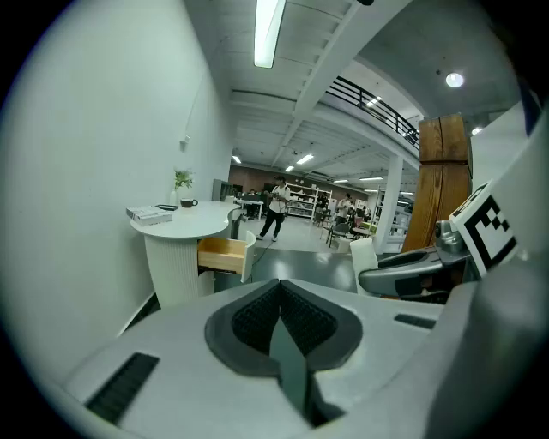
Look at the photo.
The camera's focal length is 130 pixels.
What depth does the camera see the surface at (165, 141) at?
Approximately 68cm.
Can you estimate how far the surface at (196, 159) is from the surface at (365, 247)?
Approximately 163cm.
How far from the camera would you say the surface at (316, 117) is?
Approximately 183cm.
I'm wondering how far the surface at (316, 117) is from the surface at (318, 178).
Approximately 332cm.
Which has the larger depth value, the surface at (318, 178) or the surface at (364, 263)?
The surface at (318, 178).
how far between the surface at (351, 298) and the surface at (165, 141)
Approximately 120cm.
